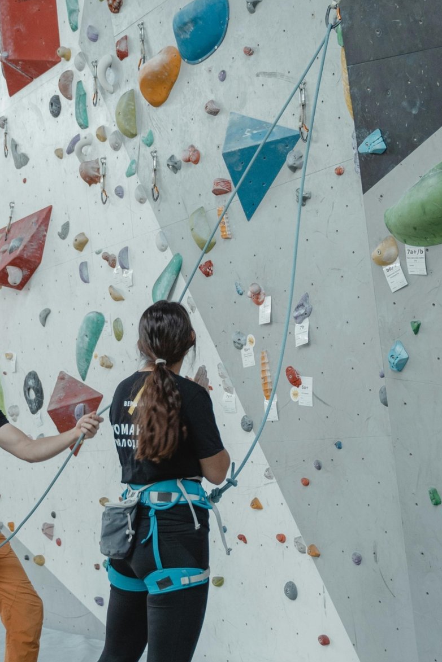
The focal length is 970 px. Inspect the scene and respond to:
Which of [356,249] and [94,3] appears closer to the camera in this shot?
[356,249]

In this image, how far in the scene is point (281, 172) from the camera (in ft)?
9.83

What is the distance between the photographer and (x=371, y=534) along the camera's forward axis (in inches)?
109

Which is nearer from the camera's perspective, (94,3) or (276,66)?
(276,66)

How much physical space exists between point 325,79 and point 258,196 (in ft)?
1.44

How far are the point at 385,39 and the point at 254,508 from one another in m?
1.50

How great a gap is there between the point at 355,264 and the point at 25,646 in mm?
1375

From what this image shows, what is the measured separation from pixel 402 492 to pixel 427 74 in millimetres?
1109

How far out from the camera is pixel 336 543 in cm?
287

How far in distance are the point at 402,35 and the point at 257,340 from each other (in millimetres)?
1045

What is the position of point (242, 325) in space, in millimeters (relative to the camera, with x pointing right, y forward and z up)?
(68, 3150, 18)

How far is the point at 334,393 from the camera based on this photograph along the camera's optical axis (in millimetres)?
2860

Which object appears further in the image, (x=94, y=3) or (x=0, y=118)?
(x=0, y=118)

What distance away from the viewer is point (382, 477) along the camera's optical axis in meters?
2.73

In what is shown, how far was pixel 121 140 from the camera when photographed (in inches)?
146

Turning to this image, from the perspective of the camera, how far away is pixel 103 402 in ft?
12.6

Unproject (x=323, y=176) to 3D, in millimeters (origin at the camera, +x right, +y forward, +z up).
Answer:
(302, 2854, 455)

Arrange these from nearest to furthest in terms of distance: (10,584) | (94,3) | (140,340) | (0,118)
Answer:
1. (140,340)
2. (10,584)
3. (94,3)
4. (0,118)

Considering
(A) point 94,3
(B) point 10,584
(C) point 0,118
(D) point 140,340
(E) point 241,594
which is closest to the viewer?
(D) point 140,340

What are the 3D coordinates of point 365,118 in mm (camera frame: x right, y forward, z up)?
(398, 2655, 584)

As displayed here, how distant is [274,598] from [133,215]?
148 centimetres

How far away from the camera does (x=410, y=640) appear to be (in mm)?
2650

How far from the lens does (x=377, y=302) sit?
268 centimetres
